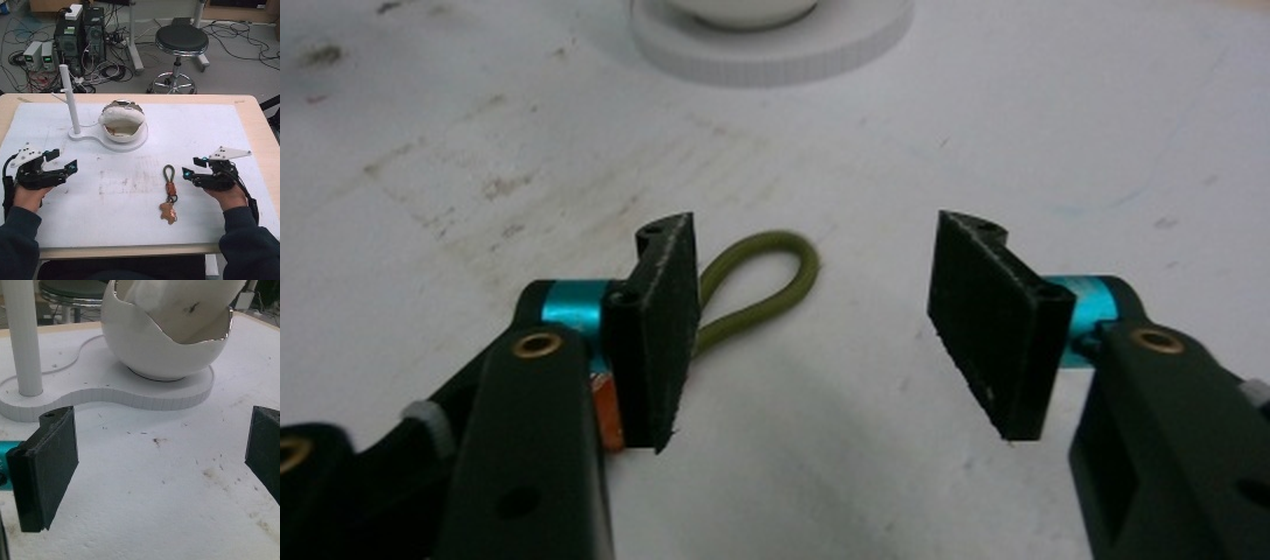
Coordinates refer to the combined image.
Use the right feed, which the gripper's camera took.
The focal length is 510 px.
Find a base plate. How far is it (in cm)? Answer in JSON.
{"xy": [771, 55], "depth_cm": 25.2}
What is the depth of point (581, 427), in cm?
5.9
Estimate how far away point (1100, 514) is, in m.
0.070
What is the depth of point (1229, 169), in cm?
19.9
